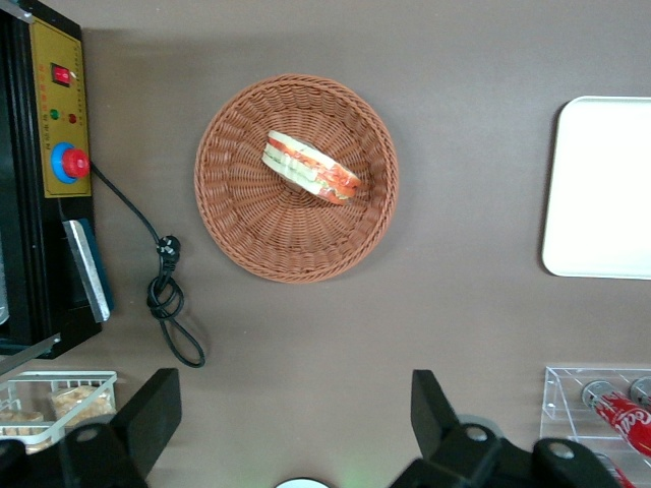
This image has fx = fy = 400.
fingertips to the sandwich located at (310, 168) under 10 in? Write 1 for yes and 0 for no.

0

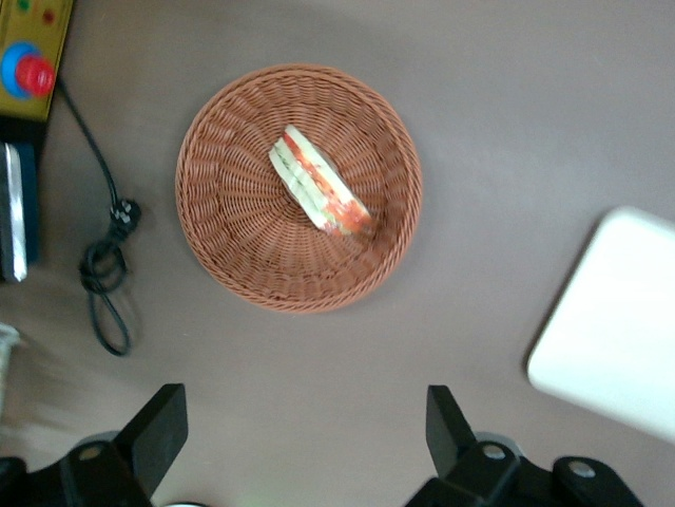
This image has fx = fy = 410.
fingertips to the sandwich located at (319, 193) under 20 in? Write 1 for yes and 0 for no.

1

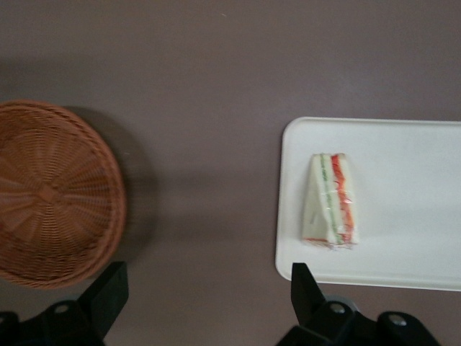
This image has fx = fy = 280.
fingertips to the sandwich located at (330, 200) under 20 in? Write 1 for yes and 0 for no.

1

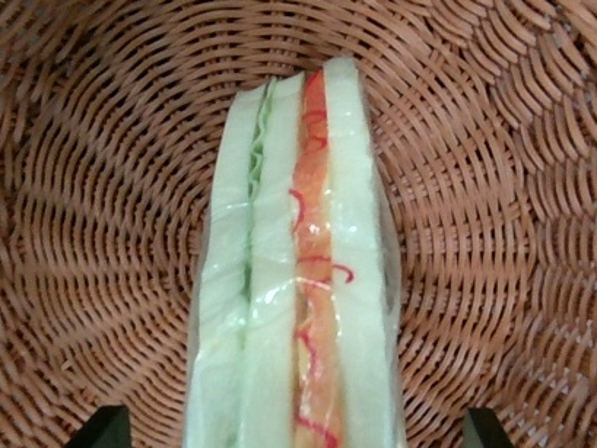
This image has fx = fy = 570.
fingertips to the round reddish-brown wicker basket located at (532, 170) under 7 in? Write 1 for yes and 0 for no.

1

